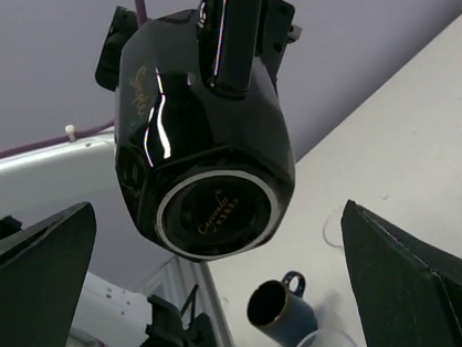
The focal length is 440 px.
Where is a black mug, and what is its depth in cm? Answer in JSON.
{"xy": [287, 327], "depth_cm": 52.9}
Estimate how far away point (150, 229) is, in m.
0.169
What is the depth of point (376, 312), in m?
0.114
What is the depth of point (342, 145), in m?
0.777
